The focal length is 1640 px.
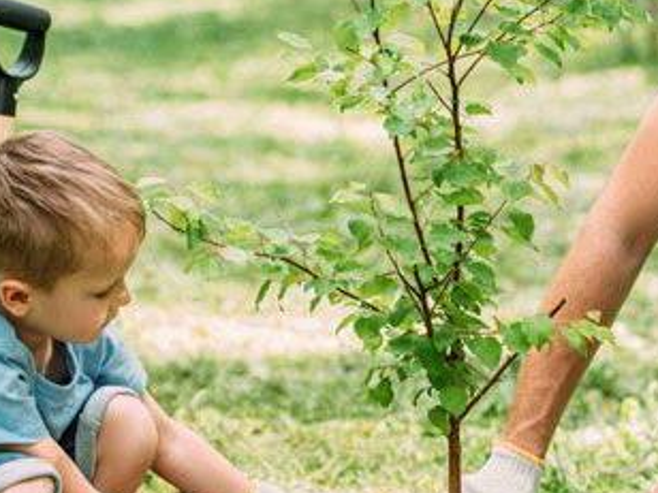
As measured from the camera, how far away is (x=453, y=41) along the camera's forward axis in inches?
106

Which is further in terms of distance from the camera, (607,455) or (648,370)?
(648,370)

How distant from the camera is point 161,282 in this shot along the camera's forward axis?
19.2 ft

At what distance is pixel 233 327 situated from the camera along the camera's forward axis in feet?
17.5

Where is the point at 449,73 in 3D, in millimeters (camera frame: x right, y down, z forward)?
(200, -287, 2706)

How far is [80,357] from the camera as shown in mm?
3056

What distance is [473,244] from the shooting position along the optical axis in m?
2.78

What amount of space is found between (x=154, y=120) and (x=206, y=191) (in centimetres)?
710

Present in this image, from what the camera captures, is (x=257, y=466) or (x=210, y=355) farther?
(x=210, y=355)

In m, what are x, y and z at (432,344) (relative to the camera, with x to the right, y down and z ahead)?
(0.18, 0.17, 2.77)

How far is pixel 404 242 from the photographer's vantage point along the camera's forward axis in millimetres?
2693

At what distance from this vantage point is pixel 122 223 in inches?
108

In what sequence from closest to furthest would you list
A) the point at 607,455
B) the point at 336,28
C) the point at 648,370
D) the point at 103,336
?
1. the point at 336,28
2. the point at 103,336
3. the point at 607,455
4. the point at 648,370

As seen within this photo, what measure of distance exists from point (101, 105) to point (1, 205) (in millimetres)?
7593

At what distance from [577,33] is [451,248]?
1.43ft

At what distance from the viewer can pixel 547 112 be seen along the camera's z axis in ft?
31.1

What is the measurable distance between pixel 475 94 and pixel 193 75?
2400 mm

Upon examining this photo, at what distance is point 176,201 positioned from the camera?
2627 mm

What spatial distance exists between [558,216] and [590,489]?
332 centimetres

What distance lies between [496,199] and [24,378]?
3462 millimetres

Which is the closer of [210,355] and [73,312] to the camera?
[73,312]

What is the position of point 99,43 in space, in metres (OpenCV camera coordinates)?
(-1.87, -1.66, 13.51)

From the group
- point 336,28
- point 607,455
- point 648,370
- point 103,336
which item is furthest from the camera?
point 648,370
